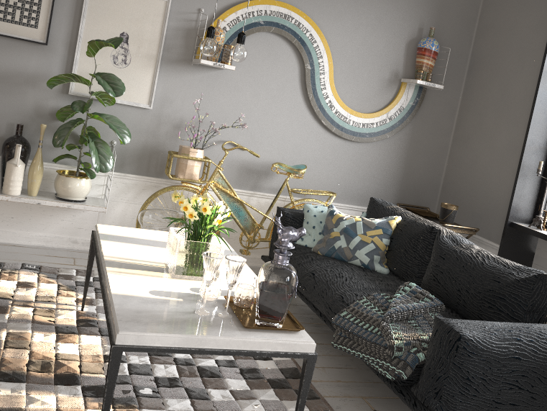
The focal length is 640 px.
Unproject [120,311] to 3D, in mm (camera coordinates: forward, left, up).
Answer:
(2296, 538, -370)

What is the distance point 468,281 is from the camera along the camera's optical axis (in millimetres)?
3268

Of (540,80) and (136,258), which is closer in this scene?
(136,258)

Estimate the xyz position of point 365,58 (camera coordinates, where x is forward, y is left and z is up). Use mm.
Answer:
(5079, -747, 1191)

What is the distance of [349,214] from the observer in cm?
534

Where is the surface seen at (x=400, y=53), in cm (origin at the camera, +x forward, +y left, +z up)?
(517, -105, 126)

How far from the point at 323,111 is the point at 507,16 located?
5.50 ft

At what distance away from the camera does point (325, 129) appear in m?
5.11

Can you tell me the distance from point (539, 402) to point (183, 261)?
163 cm

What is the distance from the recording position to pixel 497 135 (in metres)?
4.93

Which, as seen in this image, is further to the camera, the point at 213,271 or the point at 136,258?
the point at 136,258

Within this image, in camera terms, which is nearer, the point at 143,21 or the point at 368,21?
the point at 143,21

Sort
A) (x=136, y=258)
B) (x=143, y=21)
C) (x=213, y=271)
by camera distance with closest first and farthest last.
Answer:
1. (x=213, y=271)
2. (x=136, y=258)
3. (x=143, y=21)

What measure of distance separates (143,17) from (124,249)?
2.09m

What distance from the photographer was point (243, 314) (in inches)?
98.1

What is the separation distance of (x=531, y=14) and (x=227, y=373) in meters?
3.52

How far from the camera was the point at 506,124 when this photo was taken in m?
4.84

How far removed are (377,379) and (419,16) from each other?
3098 millimetres

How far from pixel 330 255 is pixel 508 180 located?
1632 millimetres

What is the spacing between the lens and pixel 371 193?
17.6 ft

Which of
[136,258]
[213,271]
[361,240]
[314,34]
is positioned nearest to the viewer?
[213,271]

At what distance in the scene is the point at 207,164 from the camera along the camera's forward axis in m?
4.87

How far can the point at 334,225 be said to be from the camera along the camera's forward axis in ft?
13.7
